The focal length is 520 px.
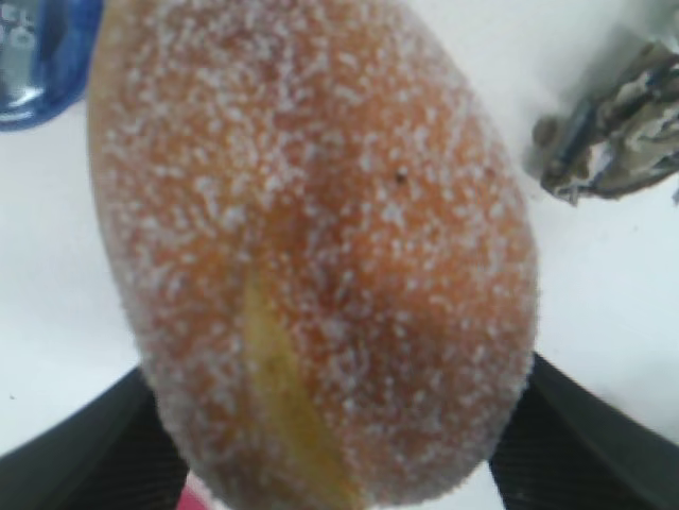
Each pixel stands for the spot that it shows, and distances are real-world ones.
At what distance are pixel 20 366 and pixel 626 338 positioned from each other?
0.162m

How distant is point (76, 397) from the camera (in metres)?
0.140

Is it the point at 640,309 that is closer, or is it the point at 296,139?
the point at 296,139

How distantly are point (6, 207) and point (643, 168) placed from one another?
134 mm

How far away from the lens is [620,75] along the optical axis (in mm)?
111

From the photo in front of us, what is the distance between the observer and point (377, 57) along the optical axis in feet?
0.240

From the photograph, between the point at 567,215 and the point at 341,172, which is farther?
the point at 567,215

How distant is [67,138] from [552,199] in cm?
10.8

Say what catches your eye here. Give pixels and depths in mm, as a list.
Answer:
- sugar-dusted bread [318, 244]: 69 mm

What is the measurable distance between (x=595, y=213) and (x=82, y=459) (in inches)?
4.60

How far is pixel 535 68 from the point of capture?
0.110 m

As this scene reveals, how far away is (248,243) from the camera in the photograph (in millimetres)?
68

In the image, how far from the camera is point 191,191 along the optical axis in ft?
0.218

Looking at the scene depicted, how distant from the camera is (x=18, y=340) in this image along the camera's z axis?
0.130 meters

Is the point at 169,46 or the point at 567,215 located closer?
the point at 169,46

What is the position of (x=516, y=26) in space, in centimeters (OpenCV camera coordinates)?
(3.5, -4.2, 10.5)

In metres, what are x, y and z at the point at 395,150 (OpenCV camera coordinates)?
(0.007, -0.012, 0.071)

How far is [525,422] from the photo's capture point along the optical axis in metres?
0.092
